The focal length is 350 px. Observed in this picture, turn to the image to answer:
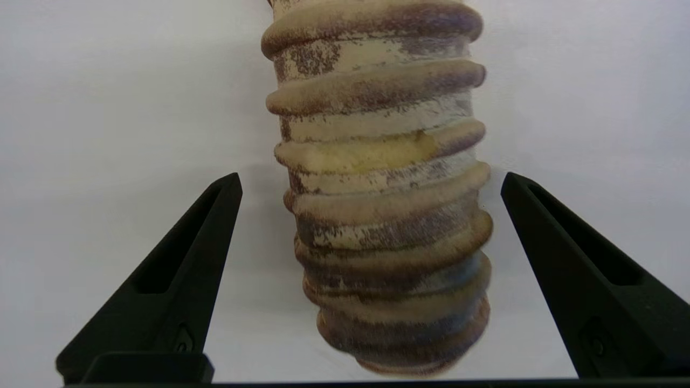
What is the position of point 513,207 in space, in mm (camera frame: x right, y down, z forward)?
(54, 3, 115)

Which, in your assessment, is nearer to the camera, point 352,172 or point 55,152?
point 352,172

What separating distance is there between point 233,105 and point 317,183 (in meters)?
0.06

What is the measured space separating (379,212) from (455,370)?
12.2cm

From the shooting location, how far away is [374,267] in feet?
0.34

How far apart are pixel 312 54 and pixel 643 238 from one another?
15.5 cm

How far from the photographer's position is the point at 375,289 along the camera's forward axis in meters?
0.11

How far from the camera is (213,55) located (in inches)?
5.06

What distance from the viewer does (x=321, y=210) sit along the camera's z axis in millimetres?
100

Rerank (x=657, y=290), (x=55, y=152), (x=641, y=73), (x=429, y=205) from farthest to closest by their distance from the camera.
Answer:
(x=55, y=152) → (x=641, y=73) → (x=429, y=205) → (x=657, y=290)

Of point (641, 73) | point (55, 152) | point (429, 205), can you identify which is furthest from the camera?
point (55, 152)

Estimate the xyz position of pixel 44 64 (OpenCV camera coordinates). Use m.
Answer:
(-0.117, -0.052, 0.132)

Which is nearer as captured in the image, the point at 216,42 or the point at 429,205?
the point at 429,205

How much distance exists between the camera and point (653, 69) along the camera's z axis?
0.405ft

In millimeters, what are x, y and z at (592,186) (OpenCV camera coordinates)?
(98, -5, 139)

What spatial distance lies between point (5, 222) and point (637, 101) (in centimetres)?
26.8

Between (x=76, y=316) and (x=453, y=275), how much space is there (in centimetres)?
18.6

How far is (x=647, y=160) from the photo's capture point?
0.13m

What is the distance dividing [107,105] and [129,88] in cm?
1.3

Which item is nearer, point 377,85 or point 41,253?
point 377,85

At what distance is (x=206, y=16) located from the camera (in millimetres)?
124

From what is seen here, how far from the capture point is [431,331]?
0.367 ft

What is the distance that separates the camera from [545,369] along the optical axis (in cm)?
17.1
